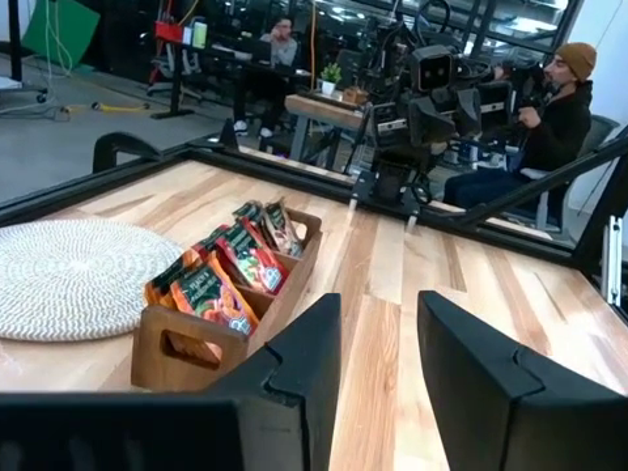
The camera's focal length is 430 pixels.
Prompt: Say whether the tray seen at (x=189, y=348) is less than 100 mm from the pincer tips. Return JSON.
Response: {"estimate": false}

